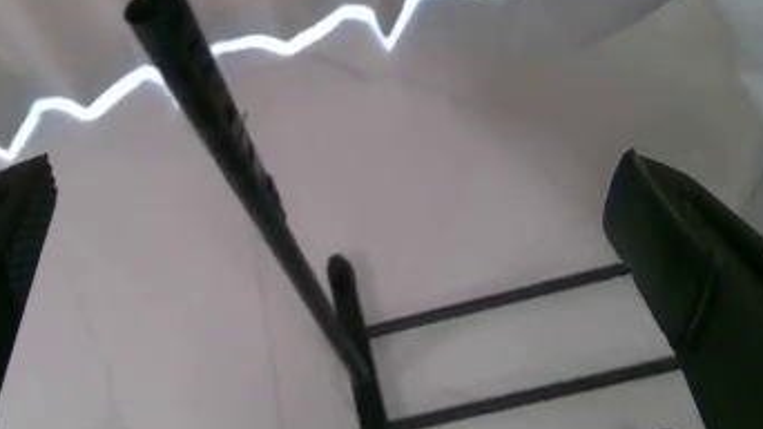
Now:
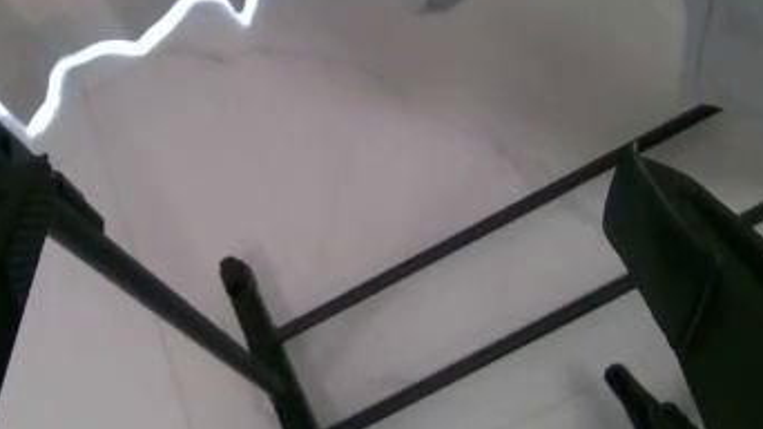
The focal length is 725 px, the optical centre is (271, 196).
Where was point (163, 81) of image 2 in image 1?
[305, 83]
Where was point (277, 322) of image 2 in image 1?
[369, 321]
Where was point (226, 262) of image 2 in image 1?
[334, 258]
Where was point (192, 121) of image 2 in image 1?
[325, 126]
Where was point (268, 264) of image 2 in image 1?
[369, 269]
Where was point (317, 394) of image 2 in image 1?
[392, 389]
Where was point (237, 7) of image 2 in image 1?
[384, 32]
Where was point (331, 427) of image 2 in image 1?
[398, 420]
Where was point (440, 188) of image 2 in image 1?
[537, 238]
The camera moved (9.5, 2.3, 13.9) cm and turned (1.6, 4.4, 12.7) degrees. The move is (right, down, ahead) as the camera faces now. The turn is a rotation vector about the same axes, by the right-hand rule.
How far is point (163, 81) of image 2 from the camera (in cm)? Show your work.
In image 1: (305, 83)
Lens distortion: small
With the camera's turn undone = (305, 83) rotated by (-1.6, -4.4, -12.7) degrees = (226, 105)
Parallax in x = 226 − 163 = 63 px
Pixels from centre = 226 − 271 = -45 px
Depth = (focal length × move right − pixels from centre × move ahead) / parallax = (725 × 9.5 − (-45) × 13.9) / 63 = (6887.5 − (-625.5)) / 63 = 7513 / 63 = 119.3 cm
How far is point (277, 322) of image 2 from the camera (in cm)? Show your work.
In image 1: (369, 321)
Lens distortion: small
With the camera's turn undone = (369, 321) rotated by (-1.6, -4.4, -12.7) degrees = (341, 322)
Parallax in x = 341 − 277 = 64 px
Pixels from centre = 341 − 271 = 70 px
Depth = (focal length × move right − pixels from centre × move ahead) / parallax = (725 × 9.5 − 70 × 13.9) / 64 = (6887.5 − 973) / 64 = 5914.5 / 64 = 92.4 cm
